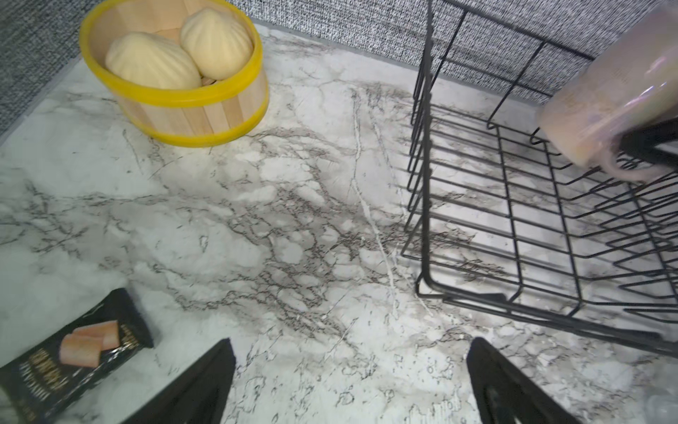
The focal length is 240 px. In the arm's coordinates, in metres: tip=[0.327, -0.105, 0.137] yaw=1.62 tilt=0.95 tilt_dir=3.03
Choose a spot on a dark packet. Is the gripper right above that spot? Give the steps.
Dark packet: at (73, 352)
Spot straight below the gripper: (315, 345)
Offset right in the image ≈ -0.165 m
Offset up in the image ≈ -0.002 m
Image right, in the arm's axes = (cos(yaw), sin(yaw)) = (cos(1.62), sin(1.62)) = (-0.049, 0.999)
Image up, in the arm's axes = (-sin(yaw), cos(yaw)) = (-0.999, -0.049)
Move = offset right × image right + offset up × image up = -0.165 × (-0.049, 0.999) + (-0.002) × (-0.999, -0.049) = (0.010, -0.165) m
Target = tip + move = (0.327, -0.105) + (0.010, -0.165) = (0.337, -0.270) m
Length of the move = √(0.010² + (-0.165)²) = 0.165 m
Lined up (within 0.02 m)? 0.165 ≥ 0.02, so no
